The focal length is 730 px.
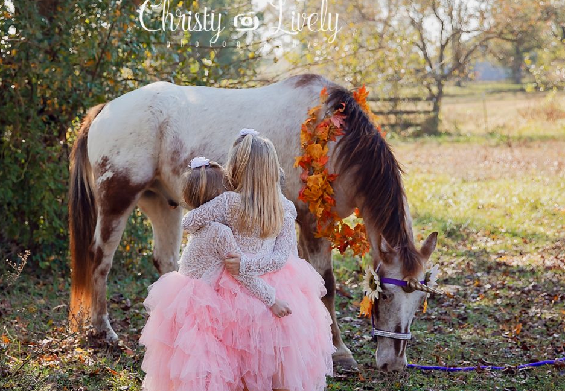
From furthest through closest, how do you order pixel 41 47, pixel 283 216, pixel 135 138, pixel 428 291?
pixel 41 47 → pixel 135 138 → pixel 428 291 → pixel 283 216

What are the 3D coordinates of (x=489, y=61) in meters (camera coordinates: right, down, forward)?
(12.74, -8.24, 45.98)

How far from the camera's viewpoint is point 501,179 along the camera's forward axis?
1353cm

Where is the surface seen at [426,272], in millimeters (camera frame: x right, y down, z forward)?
(900, 483, 4661)

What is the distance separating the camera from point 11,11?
706cm

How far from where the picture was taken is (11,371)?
4667mm

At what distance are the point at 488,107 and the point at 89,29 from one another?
1019 inches

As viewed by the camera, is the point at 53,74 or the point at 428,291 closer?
the point at 428,291

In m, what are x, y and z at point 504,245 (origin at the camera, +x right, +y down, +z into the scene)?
(2.68, 0.60, 9.04)

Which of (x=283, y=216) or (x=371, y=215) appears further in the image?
(x=371, y=215)

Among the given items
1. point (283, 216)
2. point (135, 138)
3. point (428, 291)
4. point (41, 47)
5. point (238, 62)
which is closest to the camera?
point (283, 216)

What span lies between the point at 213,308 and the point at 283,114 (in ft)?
7.04

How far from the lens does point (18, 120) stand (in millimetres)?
7223

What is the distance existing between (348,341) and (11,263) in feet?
9.11

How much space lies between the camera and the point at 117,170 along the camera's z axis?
5461mm

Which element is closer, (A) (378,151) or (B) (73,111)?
(A) (378,151)

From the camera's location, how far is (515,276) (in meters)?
7.64

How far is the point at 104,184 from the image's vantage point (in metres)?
5.52

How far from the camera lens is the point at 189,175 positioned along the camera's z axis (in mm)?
3709

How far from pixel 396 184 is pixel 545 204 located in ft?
22.7

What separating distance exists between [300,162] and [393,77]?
9.97 metres

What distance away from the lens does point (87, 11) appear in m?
7.14

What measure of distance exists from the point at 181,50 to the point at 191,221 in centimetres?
490
